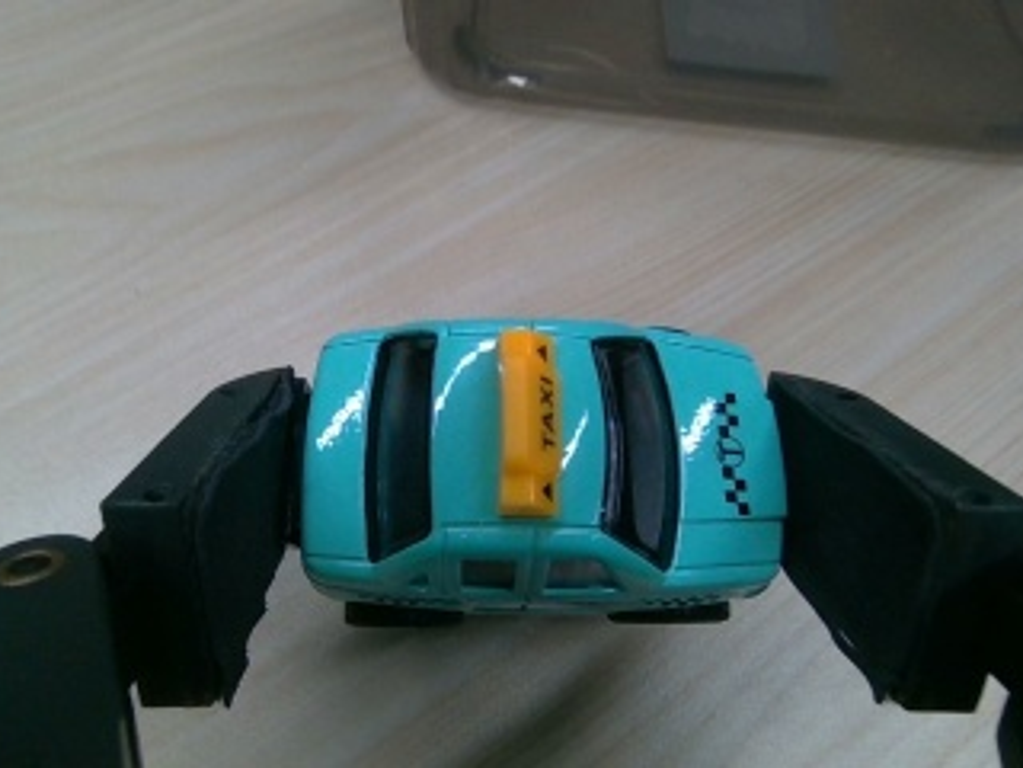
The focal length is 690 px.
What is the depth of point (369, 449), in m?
0.083
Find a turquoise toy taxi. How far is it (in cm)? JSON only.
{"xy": [538, 465], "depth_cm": 7.7}
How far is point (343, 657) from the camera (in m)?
0.120
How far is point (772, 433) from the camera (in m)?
0.088
